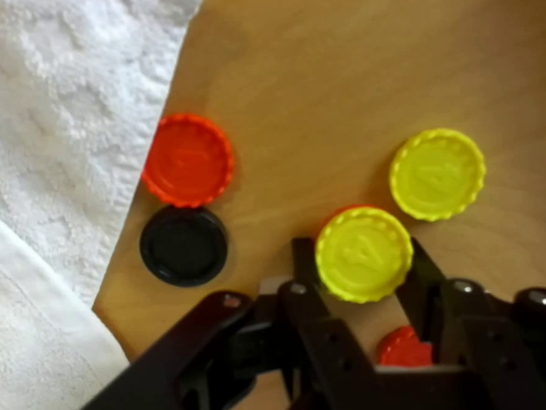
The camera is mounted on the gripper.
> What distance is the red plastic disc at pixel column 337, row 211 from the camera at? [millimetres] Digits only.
155
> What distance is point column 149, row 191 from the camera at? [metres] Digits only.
0.154
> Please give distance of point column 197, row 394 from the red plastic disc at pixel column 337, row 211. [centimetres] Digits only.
8.0
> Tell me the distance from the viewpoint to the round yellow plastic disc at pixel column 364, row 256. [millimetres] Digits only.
148
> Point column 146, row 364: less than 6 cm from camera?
nope
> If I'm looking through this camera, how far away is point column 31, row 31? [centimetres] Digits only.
11.6
